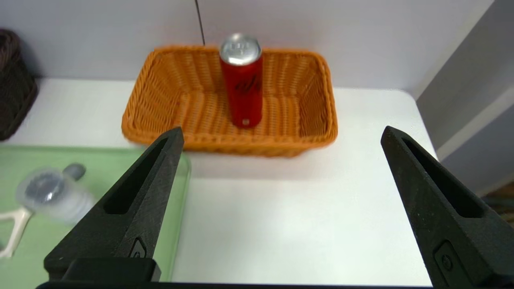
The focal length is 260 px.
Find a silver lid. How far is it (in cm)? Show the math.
Location: (239, 50)
Edges: (220, 49), (260, 49)
Apparent size = 260 - 220 = 40 px
True size ~ 5.0 cm
Distance from the camera = focal length * true size / apparent size = 260 * 5.0 / 40 = 32.5 cm
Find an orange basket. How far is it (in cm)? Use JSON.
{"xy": [179, 93], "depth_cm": 48.1}
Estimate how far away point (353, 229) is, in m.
0.36
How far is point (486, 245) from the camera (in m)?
0.06
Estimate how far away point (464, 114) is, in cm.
51.2
